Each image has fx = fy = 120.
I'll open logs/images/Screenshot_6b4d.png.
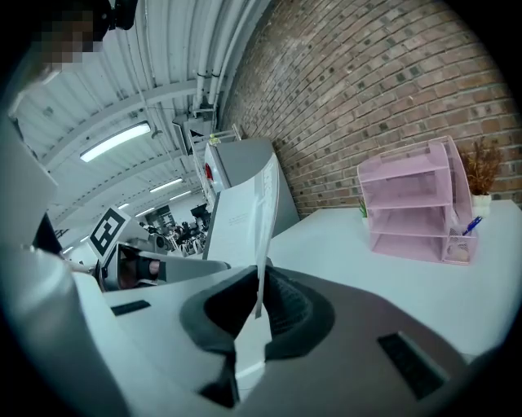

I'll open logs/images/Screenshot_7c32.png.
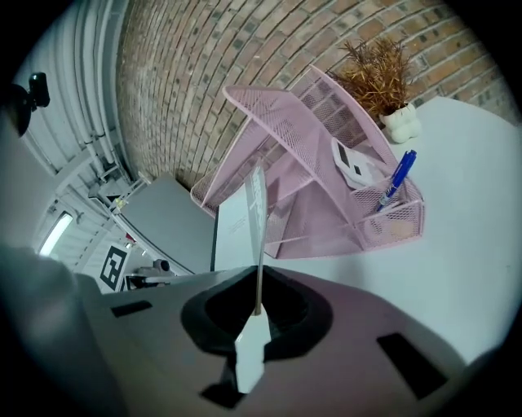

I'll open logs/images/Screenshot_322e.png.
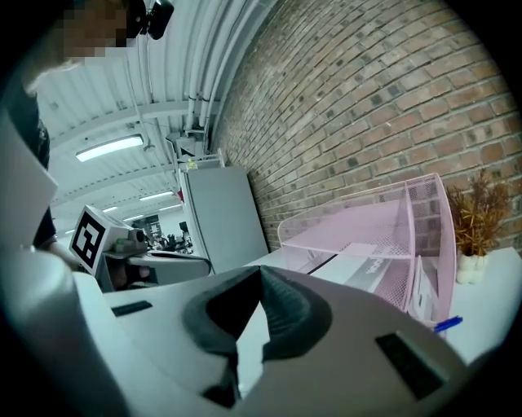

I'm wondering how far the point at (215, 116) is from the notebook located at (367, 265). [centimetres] Roughly 233.2 cm.
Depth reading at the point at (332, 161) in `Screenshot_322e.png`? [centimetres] Close to 48.1 cm.
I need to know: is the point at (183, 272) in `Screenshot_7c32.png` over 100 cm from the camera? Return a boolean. false
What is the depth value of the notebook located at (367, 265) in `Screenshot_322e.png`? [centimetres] That's 17.6 cm.
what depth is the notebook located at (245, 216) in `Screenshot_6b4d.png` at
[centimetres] 15.8 cm or so.
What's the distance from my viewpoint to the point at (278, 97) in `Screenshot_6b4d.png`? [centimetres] 78.5 cm.
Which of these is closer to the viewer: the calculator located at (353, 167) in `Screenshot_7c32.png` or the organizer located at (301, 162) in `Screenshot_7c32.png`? The organizer is closer to the camera.
